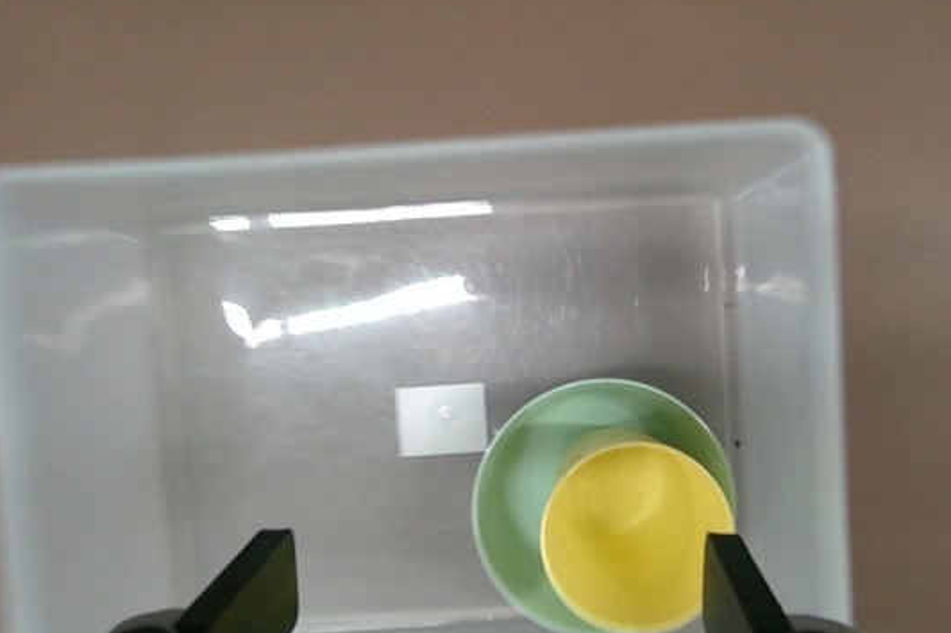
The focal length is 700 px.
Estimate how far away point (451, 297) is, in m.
0.358
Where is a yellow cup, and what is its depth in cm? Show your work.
Position in the image: (631, 512)
Edges: (595, 624), (669, 448)
Size in the image = √((669 − 595)² + (624 − 448)²) = 191 px
True size ≈ 8.0 cm
Depth = focal length × true size / size in the image = 700 × 8.0 / 191 = 29.3 cm
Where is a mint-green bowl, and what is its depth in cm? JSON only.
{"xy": [521, 467], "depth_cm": 33.1}
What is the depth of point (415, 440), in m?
0.360
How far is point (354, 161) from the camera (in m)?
0.263
